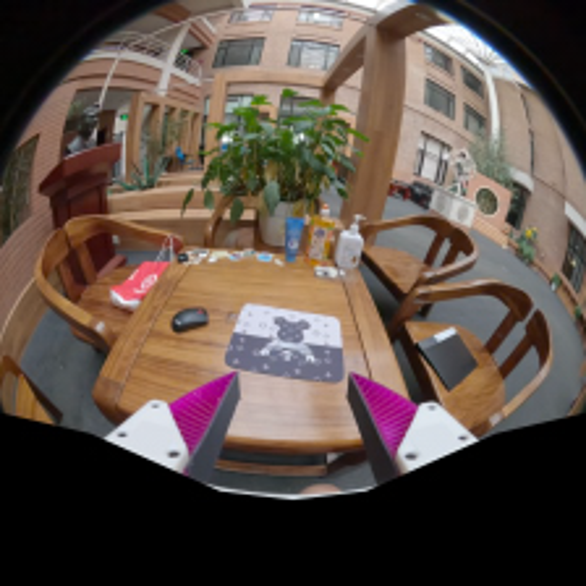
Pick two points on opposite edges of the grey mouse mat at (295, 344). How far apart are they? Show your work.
Real span ≈ 24.7 cm
Edges: (234, 334), (340, 352)
Apparent span = √((340 − 234)² + (352 − 334)²) = 108 px
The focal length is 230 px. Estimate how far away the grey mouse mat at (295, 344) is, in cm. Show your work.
Distance from the camera = focal length × real span ÷ apparent span = 230 × 24.7 ÷ 108 = 52.6 cm
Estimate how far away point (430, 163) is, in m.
5.61
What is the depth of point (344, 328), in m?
0.58
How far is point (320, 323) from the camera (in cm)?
58.2
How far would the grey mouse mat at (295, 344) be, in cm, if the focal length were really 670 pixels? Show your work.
Distance from the camera = focal length × real span ÷ apparent span = 670 × 24.7 ÷ 108 = 153.2 cm
